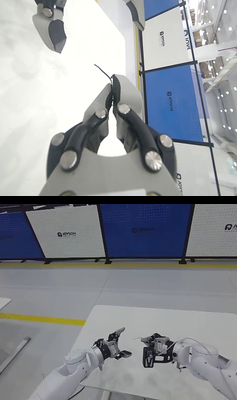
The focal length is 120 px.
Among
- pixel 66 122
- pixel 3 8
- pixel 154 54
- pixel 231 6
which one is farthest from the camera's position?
pixel 231 6

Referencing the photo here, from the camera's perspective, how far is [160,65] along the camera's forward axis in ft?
7.679

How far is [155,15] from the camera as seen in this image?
2.424 metres

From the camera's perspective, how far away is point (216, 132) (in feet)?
18.692

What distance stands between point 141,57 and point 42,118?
8.769ft

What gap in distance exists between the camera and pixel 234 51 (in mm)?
4016

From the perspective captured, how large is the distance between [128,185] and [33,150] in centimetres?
24.5

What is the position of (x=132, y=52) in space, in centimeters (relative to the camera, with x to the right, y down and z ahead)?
(31.8, -97.8, 226.4)

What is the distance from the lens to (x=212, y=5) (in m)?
4.451

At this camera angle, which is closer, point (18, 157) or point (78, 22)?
point (18, 157)

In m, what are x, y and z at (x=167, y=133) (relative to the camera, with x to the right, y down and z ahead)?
(0.923, 0.642, 2.191)

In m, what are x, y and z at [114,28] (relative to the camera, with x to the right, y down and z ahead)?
(-0.018, -0.357, 0.515)

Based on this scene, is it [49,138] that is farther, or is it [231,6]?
[231,6]

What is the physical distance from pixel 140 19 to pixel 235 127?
773.3 centimetres

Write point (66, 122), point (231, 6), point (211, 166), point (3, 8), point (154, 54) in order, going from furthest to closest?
point (231, 6), point (154, 54), point (211, 166), point (66, 122), point (3, 8)

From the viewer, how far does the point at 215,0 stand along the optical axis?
4.190 metres

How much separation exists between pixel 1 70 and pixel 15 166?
0.550ft

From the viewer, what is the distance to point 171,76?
2214 millimetres

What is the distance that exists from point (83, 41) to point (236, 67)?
6652 millimetres

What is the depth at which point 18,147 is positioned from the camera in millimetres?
199

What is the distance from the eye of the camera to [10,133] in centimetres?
19.0

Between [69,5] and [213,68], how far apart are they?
6571 millimetres

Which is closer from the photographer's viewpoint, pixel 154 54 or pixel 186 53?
pixel 186 53
